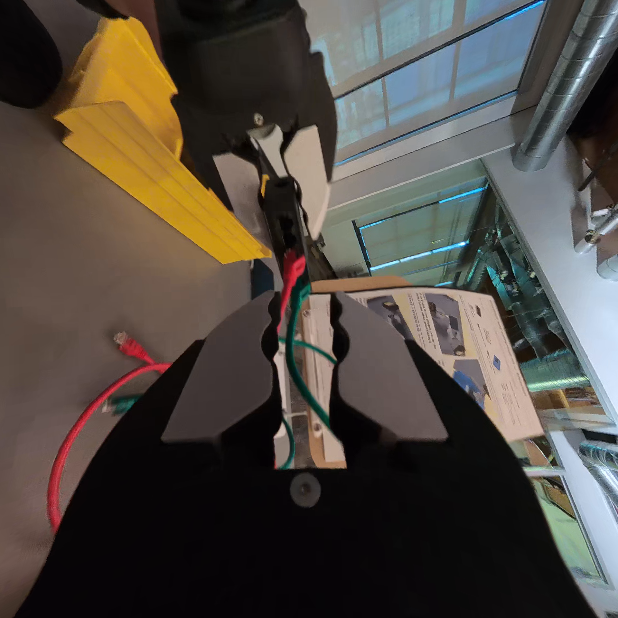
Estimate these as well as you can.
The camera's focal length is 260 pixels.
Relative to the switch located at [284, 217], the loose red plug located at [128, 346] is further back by 10 cm.
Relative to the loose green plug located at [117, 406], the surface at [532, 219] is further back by 234 cm.
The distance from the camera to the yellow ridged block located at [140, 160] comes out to 29 cm.
